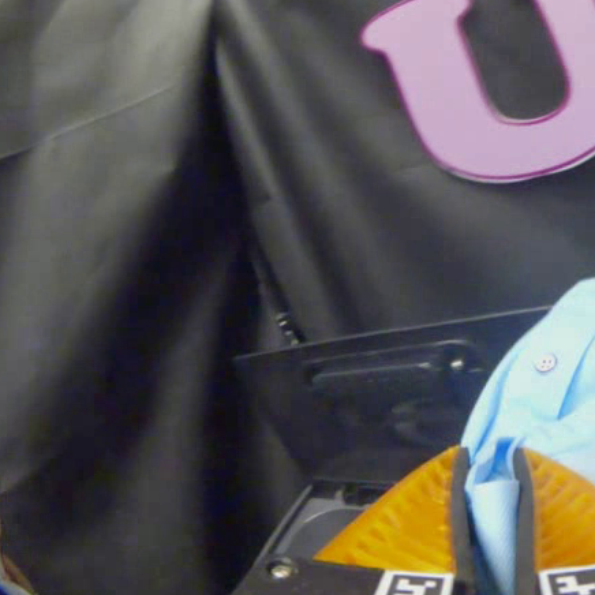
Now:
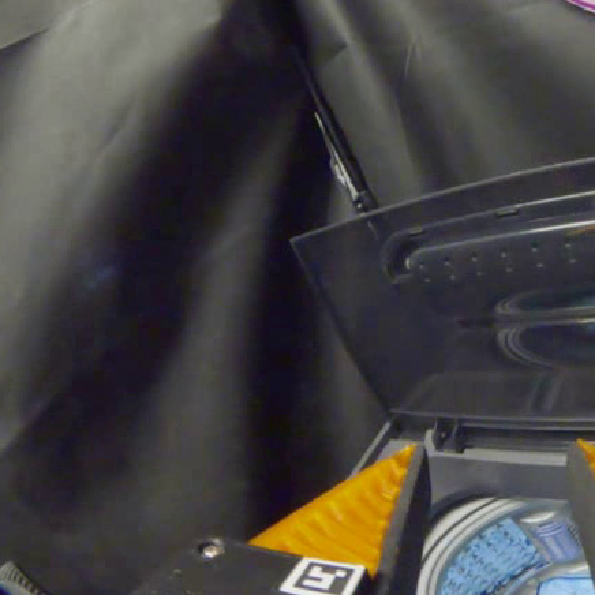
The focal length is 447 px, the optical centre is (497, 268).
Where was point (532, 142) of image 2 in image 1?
[417, 284]
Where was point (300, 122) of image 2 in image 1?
[238, 257]
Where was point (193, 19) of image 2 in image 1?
[153, 166]
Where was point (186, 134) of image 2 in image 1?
[155, 263]
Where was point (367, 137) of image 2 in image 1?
[289, 274]
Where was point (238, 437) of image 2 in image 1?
[195, 497]
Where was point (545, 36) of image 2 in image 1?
[423, 196]
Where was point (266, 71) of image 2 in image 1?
[213, 211]
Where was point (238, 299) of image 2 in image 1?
[194, 392]
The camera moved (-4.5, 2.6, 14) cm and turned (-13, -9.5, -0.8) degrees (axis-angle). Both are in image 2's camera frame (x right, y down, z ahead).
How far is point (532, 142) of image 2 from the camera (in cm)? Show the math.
Match in image 1: (417, 284)
Lens distortion: too large to triangulate
Depth ≈ 41.1 cm
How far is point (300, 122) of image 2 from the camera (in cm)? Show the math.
Match in image 1: (238, 257)
Lens distortion: too large to triangulate
Depth ≈ 41.0 cm
